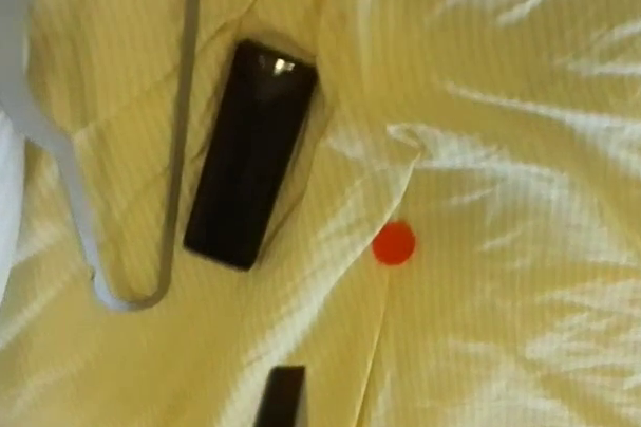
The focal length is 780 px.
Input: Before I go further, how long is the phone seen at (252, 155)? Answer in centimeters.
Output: Around 15.8 centimeters.
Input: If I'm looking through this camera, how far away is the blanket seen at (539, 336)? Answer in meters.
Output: Around 0.613 meters.
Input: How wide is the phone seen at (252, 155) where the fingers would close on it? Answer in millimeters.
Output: Around 55 millimeters.
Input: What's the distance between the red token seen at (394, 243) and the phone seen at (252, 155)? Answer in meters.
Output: Around 0.122 meters.
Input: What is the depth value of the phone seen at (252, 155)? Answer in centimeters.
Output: Around 52.1 centimeters.
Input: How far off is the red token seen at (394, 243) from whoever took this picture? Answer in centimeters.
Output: Around 57.1 centimeters.
